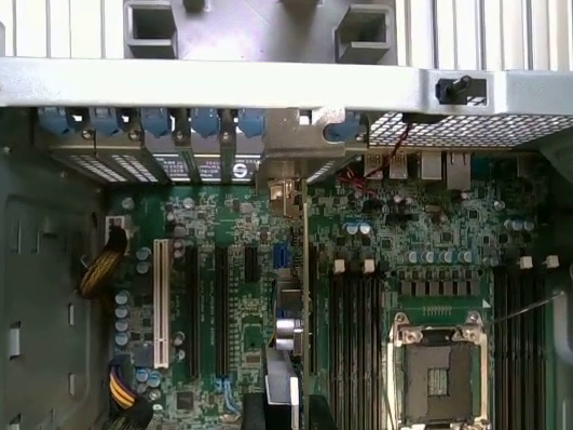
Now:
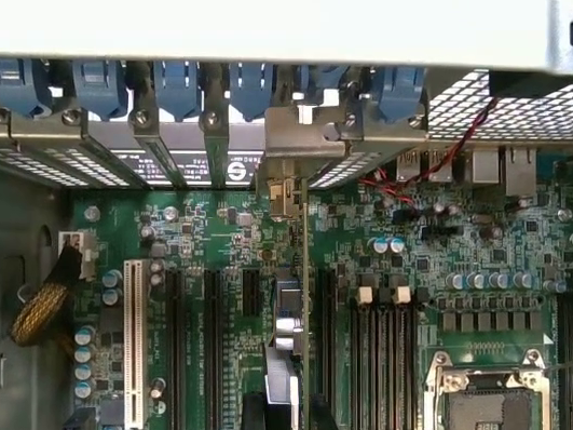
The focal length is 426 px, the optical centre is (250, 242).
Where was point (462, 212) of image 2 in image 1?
[417, 202]
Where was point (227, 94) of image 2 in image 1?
[235, 120]
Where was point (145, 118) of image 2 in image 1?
[182, 135]
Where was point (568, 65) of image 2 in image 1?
[435, 108]
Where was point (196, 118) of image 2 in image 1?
[216, 135]
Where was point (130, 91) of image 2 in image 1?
[173, 118]
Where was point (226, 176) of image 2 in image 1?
[231, 174]
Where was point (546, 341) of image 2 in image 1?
[485, 305]
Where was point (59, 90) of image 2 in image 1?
[127, 117]
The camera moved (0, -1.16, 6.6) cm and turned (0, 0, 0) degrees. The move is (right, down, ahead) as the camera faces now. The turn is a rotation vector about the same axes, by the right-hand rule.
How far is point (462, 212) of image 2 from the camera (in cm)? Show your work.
In image 1: (417, 202)
Lens distortion: small
Corrected for the turn = (417, 202) rotated by (0, 0, 0) degrees = (417, 202)
Disparity in x = 417 - 462 = -45 px
Pixels from centre = 417 - 250 = 167 px
Depth = (focal length · move right - pixels from centre · move ahead) / disparity = (426 · 0 - 167 · 6.6) / (-45) = (0 - 1102.2) / (-45) = -1102.2 / (-45) = 24.5 cm
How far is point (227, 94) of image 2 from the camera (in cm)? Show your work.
In image 1: (235, 120)
Lens distortion: small
Corrected for the turn = (235, 120) rotated by (0, 0, 0) degrees = (235, 120)
Disparity in y = 120 - 94 = 26 px
Pixels from centre = 120 - 242 = -122 px
Depth = (focal length · move down - pixels from centre · move ahead) / disparity = (426 · (-1.16) - (-122) · 6.6) / 26 = (-494.16 - (-805.2)) / 26 = 311.04 / 26 = 12.0 cm
